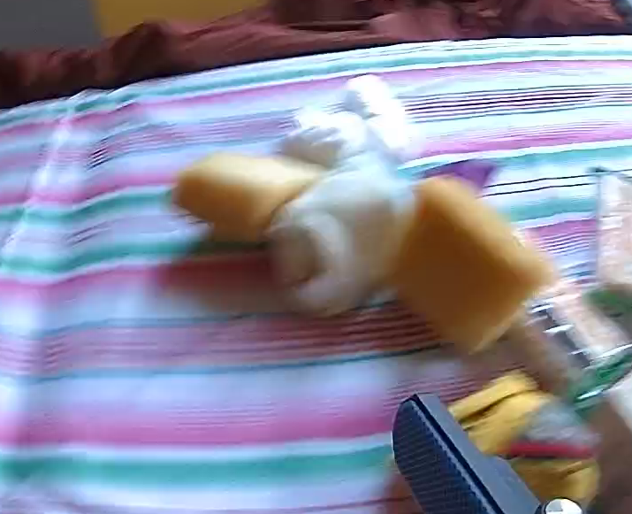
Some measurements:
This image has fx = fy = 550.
Q1. Tell me the distance from the viewpoint to the white plush @ (x=337, y=239). Roughly is fine.
A1. 256 millimetres

Q2. Compare the depth of the surface at (x=125, y=494) and the surface at (x=52, y=288); which is closer to the camera?
A2. The surface at (x=125, y=494)

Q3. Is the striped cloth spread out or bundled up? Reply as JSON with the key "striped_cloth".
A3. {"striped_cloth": "spread out"}

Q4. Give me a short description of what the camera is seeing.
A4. A striped cloth in white, pink and green covers the surface, with a soft-looking white bundle between two yellow-orange blocks. A yellow item with grey and red parts and some shiny packaging are toward the lower right. Part of a dark gripper reaches in from the bottom edge, and a reddish-brown fabric lies along the top.

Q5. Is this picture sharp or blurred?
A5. It is noticeably blurred, so fine details are hard to make out.

